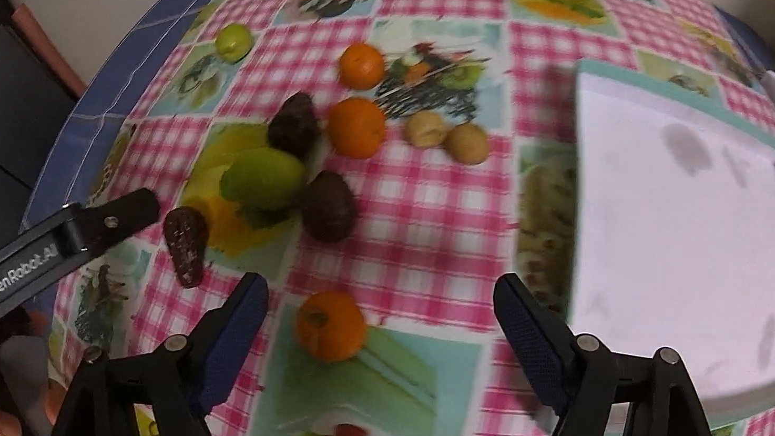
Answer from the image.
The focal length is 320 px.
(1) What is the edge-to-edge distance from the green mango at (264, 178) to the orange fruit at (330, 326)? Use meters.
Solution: 0.059
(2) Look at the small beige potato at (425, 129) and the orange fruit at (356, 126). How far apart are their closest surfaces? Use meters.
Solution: 0.013
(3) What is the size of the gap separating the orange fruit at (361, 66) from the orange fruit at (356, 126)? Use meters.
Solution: 0.041
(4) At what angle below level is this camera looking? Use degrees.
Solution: 67
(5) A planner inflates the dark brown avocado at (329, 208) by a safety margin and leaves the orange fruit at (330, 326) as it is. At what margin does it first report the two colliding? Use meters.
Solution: 0.031
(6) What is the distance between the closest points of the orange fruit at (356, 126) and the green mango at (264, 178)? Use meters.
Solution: 0.021
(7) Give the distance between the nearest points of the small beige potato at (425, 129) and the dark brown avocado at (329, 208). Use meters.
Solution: 0.049
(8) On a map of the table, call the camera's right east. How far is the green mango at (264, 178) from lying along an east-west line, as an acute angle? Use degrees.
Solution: 1
